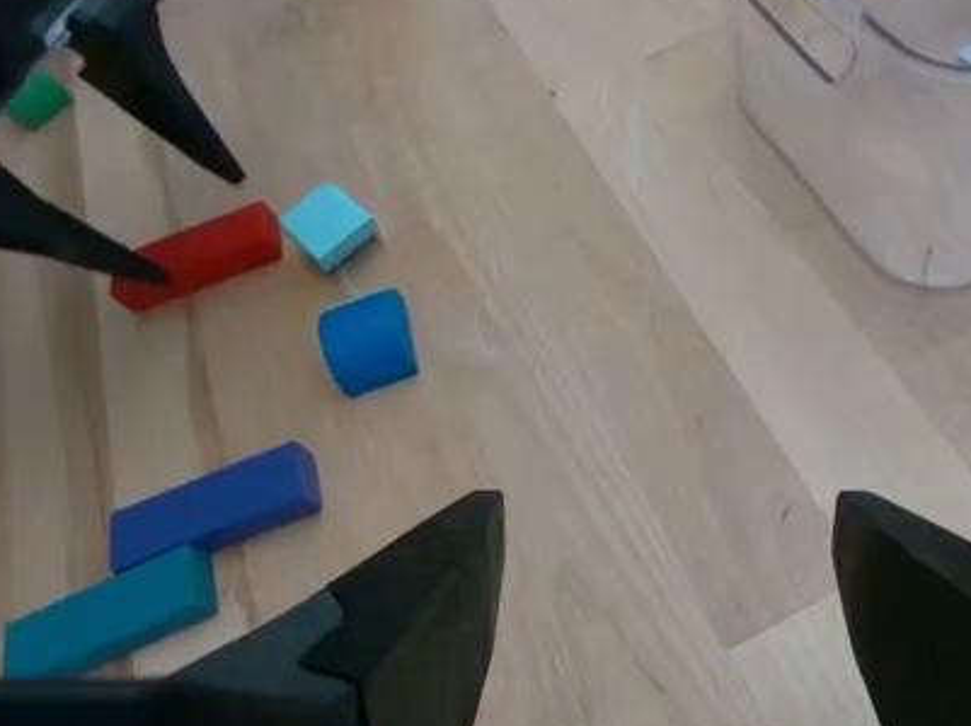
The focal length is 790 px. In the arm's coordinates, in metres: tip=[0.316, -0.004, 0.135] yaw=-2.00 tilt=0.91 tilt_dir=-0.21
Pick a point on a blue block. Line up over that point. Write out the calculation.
Blue block: pixel (260, 492)
Spot straight below the gripper: (765, 687)
Gap right in the image: about -0.170 m
Gap up in the image: about 0.069 m
Image right, in the arm's axes = (cos(yaw), sin(yaw)) = (cos(-2.00), sin(-2.00)) = (-0.416, -0.909)
Image up, in the arm's axes = (-sin(yaw), cos(yaw)) = (0.909, -0.416)
Move = gap right * image right + gap up * image up = -0.170 * (-0.416, -0.909) + 0.069 * (0.909, -0.416) = (0.133, 0.126) m
Target = tip + move = (0.316, -0.004) + (0.133, 0.126) = (0.449, 0.122) m
Length of the move = sqrt(0.133^2 + 0.126^2) = 0.183 m
Lined up before the move (within 0.02 m)? 0.183 >= 0.02, so no
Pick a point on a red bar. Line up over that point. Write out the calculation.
Red bar: pixel (228, 245)
Spot straight below the gripper: (765, 687)
Gap right in the image: about -0.210 m
Gap up in the image: about 0.185 m
Image right, in the arm's axes = (cos(yaw), sin(yaw)) = (cos(-2.00), sin(-2.00)) = (-0.416, -0.909)
Image up, in the arm's axes = (-sin(yaw), cos(yaw)) = (0.909, -0.416)
Move = gap right * image right + gap up * image up = -0.210 * (-0.416, -0.909) + 0.185 * (0.909, -0.416) = (0.256, 0.114) m
Target = tip + move = (0.316, -0.004) + (0.256, 0.114) = (0.572, 0.110) m
Length of the move = sqrt(0.256^2 + 0.114^2) = 0.280 m
Lined up before the move (within 0.02 m)? 0.280 >= 0.02, so no
